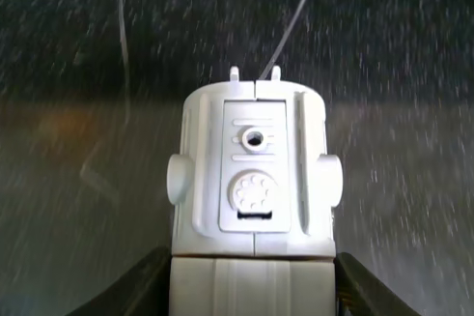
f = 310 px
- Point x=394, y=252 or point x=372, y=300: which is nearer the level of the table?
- point x=394, y=252
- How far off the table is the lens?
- 152 millimetres
